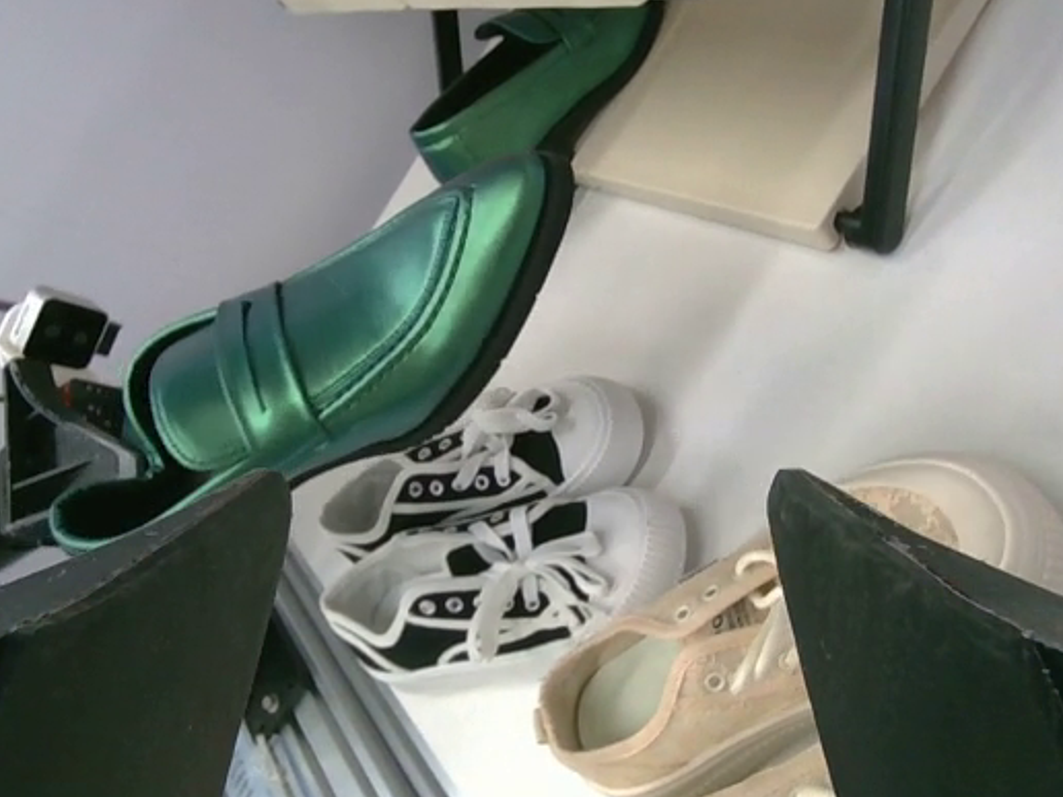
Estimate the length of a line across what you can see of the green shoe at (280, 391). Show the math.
Actual size ≈ 24.6 cm
Edge pixels: (52, 510), (555, 249)
Size in the image = √((555 − 52)² + (510 − 249)²) = 567 px
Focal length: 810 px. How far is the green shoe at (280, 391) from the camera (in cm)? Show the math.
Distance from the camera = focal length × actual size ÷ size in the image = 810 × 24.6 ÷ 567 = 35.1 cm
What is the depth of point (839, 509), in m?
0.119
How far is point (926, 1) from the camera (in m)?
0.396
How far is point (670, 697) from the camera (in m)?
0.339
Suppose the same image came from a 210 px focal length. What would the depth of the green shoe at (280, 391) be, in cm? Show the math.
Distance from the camera = focal length × actual size ÷ size in the image = 210 × 24.6 ÷ 567 = 9.1 cm
